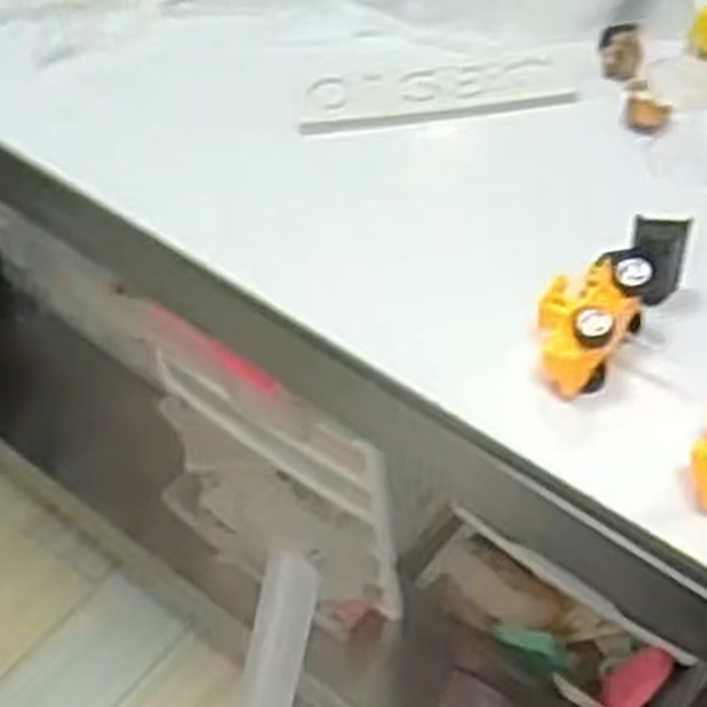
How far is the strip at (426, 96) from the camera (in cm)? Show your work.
Edges: (299, 108), (588, 73)
Actual size ≈ 13.9 cm
Size in the image = √((588 − 299)² + (108 − 73)²) = 291 px
Focal length ≈ 1190 px
Distance = focal length × actual size / size in the image = 1190 × 13.9 / 291 = 56.8 cm
